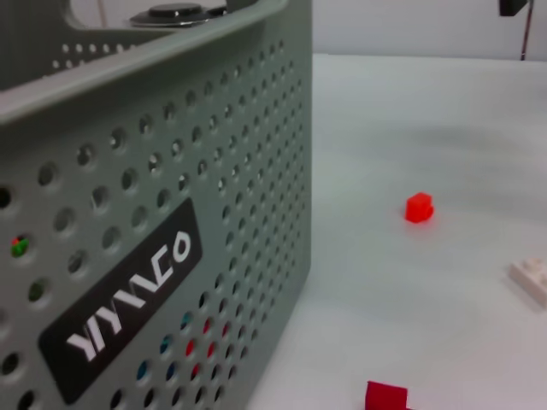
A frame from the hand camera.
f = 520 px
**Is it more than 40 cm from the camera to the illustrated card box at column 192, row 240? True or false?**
not in view

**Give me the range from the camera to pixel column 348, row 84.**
approx. 65.8 cm

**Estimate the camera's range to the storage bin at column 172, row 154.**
approx. 14.0 cm

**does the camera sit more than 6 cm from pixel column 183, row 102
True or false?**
true

